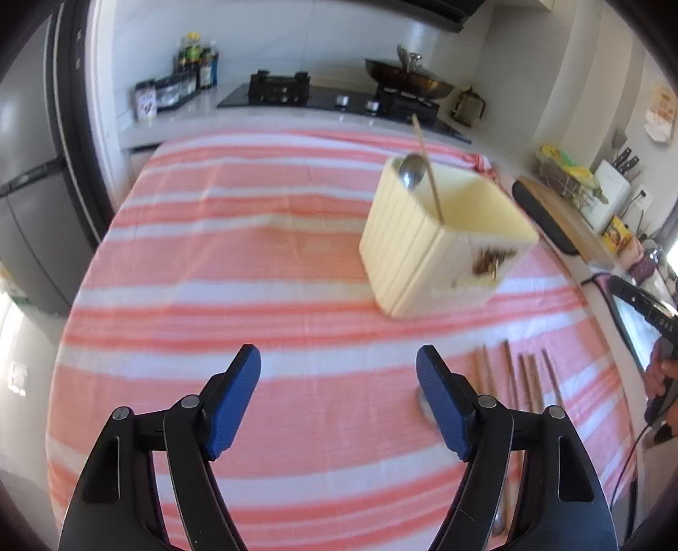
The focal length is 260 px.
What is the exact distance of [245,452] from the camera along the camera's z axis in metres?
0.163

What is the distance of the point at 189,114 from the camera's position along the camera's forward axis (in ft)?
1.526

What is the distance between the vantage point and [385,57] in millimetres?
788

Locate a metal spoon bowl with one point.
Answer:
[427, 410]

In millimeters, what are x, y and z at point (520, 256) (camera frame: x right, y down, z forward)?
(189, -24, 221)

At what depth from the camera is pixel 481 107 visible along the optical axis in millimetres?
831

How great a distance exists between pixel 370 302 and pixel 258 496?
21.8 centimetres

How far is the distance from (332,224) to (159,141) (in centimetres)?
48.8

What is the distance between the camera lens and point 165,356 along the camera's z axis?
19.5 centimetres

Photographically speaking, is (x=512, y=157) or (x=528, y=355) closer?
(x=528, y=355)

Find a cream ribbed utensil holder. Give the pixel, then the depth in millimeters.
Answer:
(428, 249), 197 millimeters

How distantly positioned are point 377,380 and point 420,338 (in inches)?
2.75

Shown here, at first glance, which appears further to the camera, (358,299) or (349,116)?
(349,116)

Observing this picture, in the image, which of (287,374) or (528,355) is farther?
(528,355)

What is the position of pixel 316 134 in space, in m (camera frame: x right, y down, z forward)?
(-0.043, -0.311, 0.499)

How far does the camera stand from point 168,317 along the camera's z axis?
218 mm

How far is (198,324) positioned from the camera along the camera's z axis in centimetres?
22.3

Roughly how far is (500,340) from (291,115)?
0.585 m

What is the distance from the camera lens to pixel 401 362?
240mm
